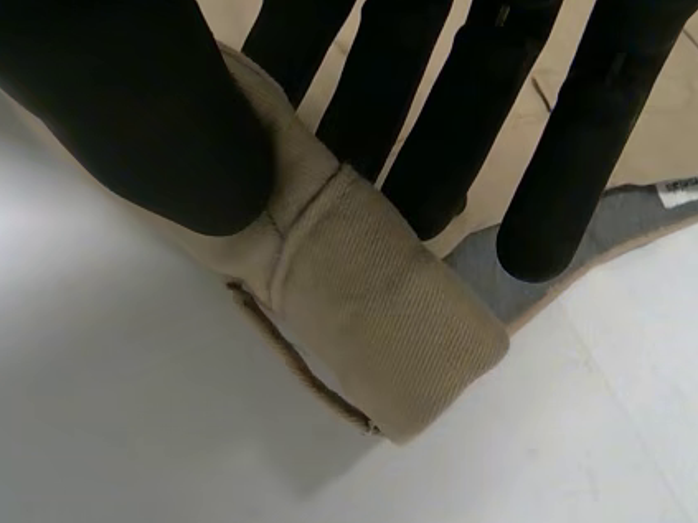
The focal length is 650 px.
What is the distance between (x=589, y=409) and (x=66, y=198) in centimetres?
18.2

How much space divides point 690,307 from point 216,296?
205 mm

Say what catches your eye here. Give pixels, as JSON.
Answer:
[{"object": "waistband", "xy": [370, 281]}]

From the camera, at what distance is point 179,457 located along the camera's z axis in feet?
0.530

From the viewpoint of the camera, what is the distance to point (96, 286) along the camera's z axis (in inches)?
6.63

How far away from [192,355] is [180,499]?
36mm

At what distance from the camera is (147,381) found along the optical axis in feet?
0.541

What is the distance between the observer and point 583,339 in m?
0.241

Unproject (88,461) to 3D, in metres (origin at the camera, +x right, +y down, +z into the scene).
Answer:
(-0.062, 0.047, 0.152)

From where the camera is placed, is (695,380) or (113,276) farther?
(695,380)

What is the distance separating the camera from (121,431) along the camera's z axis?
15.8 centimetres

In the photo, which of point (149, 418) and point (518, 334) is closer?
point (149, 418)

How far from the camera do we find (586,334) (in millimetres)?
243

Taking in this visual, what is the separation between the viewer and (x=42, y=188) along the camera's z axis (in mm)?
173

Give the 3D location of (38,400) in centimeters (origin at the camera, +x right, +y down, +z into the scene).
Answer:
(-7.4, 3.3, 15.3)

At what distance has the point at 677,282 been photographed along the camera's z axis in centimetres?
28.0

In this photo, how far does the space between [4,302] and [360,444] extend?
0.332ft

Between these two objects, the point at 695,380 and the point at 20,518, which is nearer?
the point at 20,518
